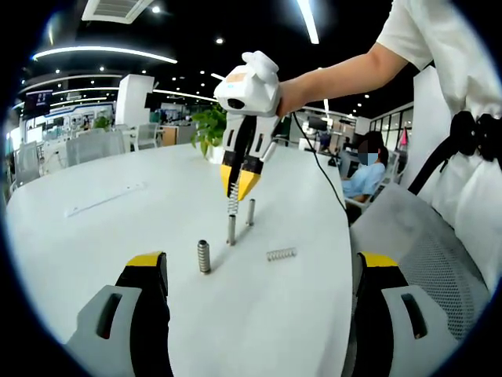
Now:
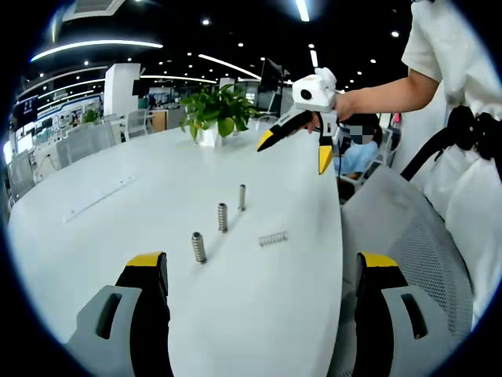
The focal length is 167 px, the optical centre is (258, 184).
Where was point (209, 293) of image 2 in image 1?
[211, 304]
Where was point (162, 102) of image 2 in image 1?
[173, 119]
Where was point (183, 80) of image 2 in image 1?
[194, 98]
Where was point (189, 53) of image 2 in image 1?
[202, 71]
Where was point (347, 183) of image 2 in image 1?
[354, 206]
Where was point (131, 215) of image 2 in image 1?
[135, 220]
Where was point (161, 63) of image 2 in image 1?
[174, 79]
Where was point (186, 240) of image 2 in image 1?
[192, 247]
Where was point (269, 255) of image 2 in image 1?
[277, 270]
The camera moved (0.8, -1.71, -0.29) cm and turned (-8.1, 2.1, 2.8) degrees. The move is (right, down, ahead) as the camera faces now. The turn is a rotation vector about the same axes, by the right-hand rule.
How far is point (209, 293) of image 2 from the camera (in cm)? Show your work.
In image 1: (211, 304)
Lens distortion: too large to triangulate
Estimated depth ≈ 18.1 cm
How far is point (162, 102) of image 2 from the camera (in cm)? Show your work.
In image 1: (173, 119)
Lens distortion: too large to triangulate
Estimated depth ≈ 504.3 cm
